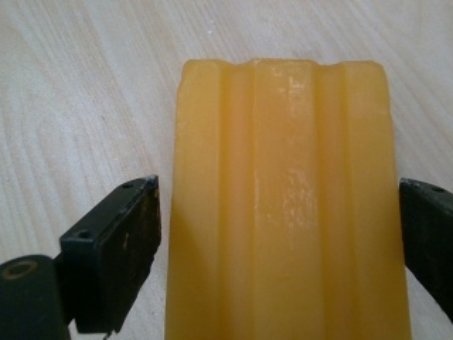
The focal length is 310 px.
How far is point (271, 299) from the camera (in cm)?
8.9
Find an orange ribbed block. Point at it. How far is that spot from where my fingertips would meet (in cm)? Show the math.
Where the fingertips would meet: at (270, 187), depth ≈ 11.2 cm
Orange ribbed block: at (286, 259), depth ≈ 9.1 cm
Ahead = object depth − fingertip depth = 9.1 − 11.2 = -2.1 cm
Right of the fingertips ≈ 0.3 cm
Down from the fingertips ≈ 2.0 cm
Distance = √(ahead² + right² + down²) = √((-2.1)² + 0.3² + 2.0²) = 2.9 cm
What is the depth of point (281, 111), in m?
0.10
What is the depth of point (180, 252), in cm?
9.1
